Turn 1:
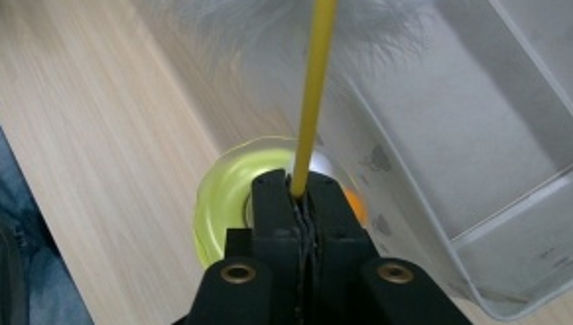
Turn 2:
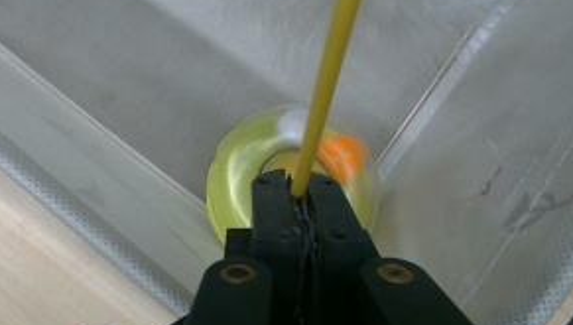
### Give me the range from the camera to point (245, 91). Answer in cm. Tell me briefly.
29.0 centimeters.

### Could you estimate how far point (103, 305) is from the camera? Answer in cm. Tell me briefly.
28.2 centimeters or so.

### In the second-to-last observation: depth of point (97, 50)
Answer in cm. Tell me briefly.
Looks like 47.9 centimeters.

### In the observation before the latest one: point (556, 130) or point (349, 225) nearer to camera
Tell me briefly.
Looks like point (349, 225).

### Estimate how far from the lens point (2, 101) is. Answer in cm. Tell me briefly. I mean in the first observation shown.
Close to 46.0 centimeters.

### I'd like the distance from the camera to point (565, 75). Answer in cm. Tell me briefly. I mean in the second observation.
The camera is 15.6 centimeters from point (565, 75).

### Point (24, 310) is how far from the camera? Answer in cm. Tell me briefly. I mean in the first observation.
42.7 centimeters or so.

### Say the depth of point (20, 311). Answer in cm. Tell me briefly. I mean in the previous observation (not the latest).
That's 42.5 centimeters.

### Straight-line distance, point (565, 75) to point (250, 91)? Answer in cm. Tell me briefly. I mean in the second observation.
They're about 18.1 centimeters apart.

